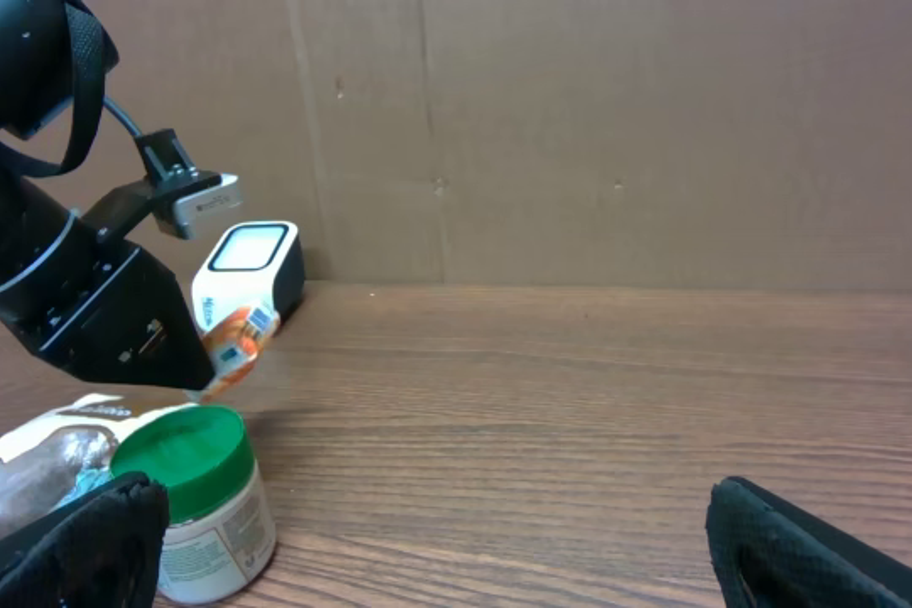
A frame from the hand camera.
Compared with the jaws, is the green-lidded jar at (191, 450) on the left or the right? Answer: left
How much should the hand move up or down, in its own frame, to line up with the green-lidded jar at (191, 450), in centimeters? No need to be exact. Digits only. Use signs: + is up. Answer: -11
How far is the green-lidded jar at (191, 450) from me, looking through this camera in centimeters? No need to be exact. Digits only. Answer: 27
